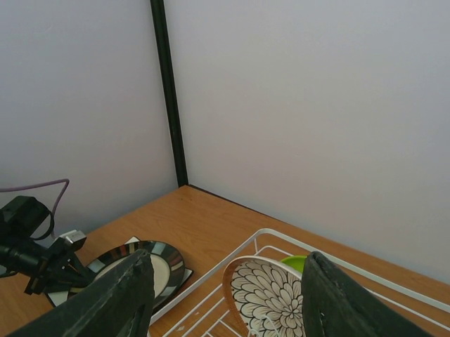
Tell me the horizontal and vertical moves to align the end effector with the plate @ [261, 287]. I need it in cm. No need to be exact.
5cm right, then 26cm down
How far in the gripper's pointing direction does the plate @ [261, 287] lie beyond the fingertips, in cm? No need to be exact.
20cm
